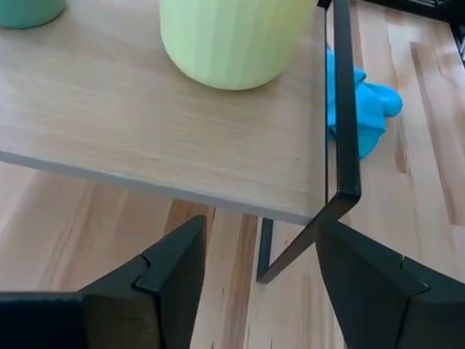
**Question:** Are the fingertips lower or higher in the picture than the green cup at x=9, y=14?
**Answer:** lower

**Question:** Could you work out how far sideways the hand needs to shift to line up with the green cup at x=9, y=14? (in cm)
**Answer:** 14 centimeters to the left

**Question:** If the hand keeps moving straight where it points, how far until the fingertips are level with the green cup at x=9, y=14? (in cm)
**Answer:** 11 centimeters

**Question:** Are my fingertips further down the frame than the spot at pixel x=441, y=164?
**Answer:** yes

